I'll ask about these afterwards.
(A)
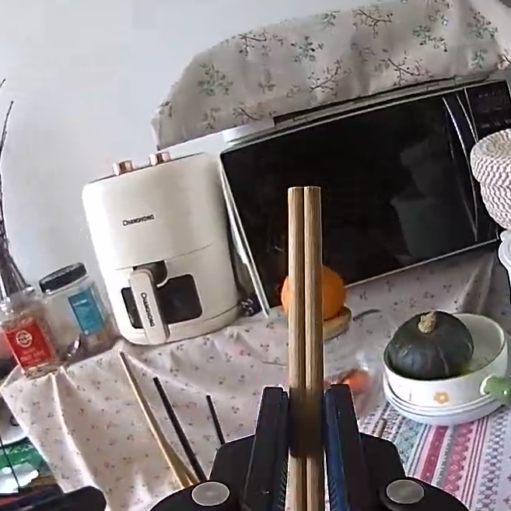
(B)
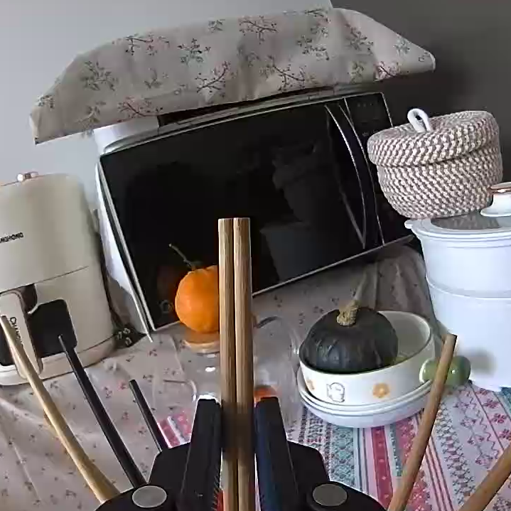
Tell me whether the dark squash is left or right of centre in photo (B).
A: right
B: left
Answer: A: right
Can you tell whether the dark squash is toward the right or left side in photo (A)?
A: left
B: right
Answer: B: right
